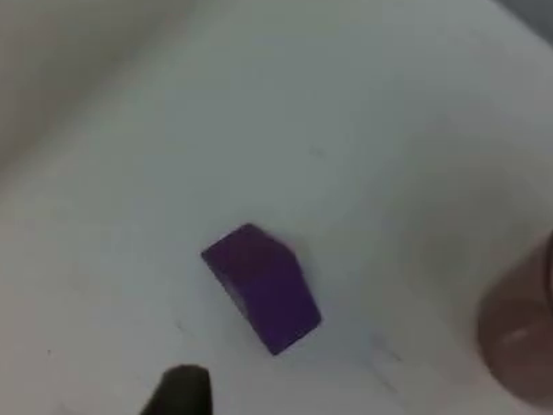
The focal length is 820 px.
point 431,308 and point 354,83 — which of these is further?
point 354,83

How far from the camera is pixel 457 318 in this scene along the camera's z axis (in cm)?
39.9

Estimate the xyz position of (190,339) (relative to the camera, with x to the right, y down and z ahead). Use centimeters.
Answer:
(-4.0, 6.1, 37.9)

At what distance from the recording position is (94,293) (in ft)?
1.253

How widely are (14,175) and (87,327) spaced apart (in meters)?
0.086

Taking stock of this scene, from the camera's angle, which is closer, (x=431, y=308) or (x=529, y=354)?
(x=529, y=354)

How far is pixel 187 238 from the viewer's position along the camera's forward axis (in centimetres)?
39.9

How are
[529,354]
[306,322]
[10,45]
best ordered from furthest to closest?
1. [10,45]
2. [306,322]
3. [529,354]

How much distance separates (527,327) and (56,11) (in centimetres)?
29.0

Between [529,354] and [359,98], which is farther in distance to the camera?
[359,98]

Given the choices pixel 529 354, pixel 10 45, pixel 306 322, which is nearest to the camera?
pixel 529 354

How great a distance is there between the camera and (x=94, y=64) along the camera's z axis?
43.3cm

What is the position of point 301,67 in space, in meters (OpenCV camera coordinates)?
(0.014, -0.076, 0.448)

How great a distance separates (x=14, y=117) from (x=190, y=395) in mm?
342

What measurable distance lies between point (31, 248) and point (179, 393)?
0.992 feet

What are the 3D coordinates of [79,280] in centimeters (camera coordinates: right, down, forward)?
(-9.2, 3.4, 38.4)

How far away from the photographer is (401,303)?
399mm

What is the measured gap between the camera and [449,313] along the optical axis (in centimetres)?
39.9

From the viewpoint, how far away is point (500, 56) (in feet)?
1.529

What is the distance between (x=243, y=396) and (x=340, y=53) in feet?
0.641

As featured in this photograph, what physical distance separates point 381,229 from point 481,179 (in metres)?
0.062

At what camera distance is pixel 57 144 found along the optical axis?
0.412 m

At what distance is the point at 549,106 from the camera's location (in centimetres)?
45.6
